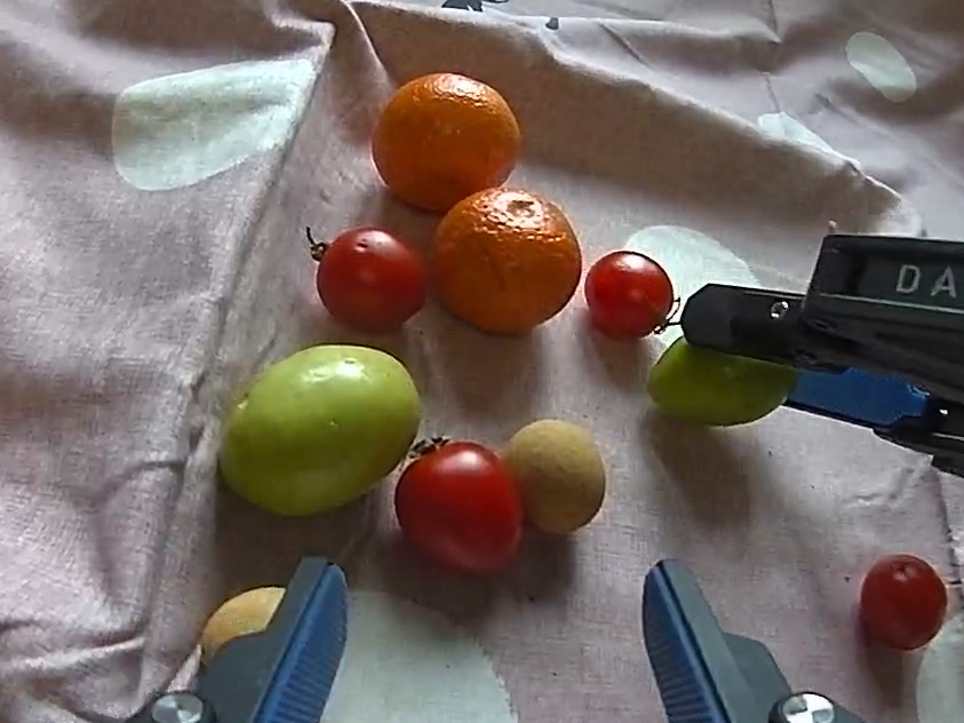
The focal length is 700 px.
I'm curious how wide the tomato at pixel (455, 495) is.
2.8 centimetres
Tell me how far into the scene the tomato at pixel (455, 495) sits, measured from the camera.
15.1 centimetres
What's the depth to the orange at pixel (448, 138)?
20.3 centimetres
